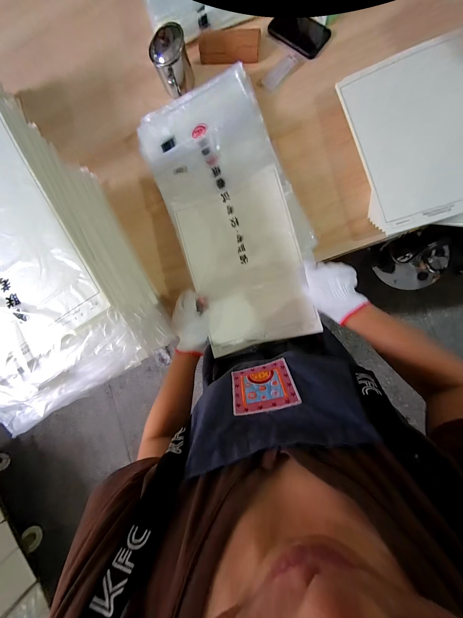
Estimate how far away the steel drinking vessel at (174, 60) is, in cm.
55.2
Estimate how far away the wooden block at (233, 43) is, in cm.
56.6
